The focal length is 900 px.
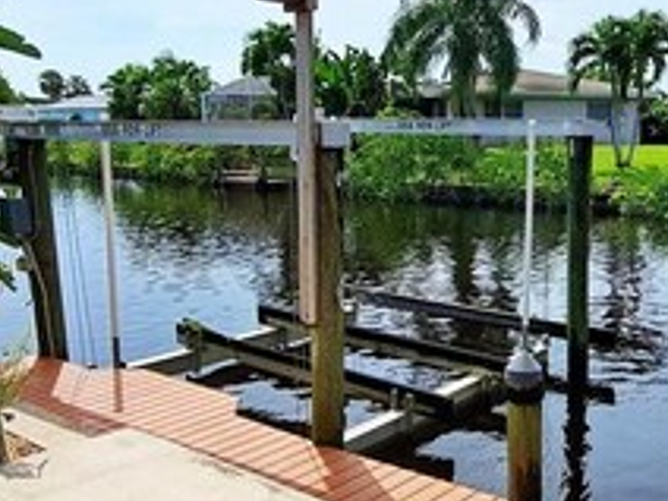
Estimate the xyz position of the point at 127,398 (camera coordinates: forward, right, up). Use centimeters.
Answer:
(621, -129, -97)

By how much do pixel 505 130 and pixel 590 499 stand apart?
3.09m

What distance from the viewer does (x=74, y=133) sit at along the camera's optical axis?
6.17m

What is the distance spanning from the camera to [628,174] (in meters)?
22.4

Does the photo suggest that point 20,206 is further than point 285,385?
No

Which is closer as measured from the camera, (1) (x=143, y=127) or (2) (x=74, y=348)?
(1) (x=143, y=127)

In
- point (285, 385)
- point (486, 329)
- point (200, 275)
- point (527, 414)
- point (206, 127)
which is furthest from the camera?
point (200, 275)

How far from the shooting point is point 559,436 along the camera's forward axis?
8.03 meters

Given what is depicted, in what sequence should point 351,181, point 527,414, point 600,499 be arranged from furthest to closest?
point 351,181, point 600,499, point 527,414

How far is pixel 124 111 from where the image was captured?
133 ft

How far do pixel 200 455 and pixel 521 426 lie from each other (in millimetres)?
1767

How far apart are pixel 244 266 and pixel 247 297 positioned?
284cm

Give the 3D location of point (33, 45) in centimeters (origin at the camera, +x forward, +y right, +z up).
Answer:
(551, -164, 116)

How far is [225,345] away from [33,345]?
2600 mm

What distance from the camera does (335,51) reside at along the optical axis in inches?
1382

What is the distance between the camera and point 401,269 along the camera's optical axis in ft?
54.4

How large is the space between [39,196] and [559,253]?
12625mm

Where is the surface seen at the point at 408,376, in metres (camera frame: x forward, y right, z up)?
(9.63, 0.84, -1.35)

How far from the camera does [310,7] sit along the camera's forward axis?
4619 mm

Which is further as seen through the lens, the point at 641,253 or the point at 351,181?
the point at 351,181

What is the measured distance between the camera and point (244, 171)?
3210cm

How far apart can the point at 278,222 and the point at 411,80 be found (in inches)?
390

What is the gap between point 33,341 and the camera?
290 inches
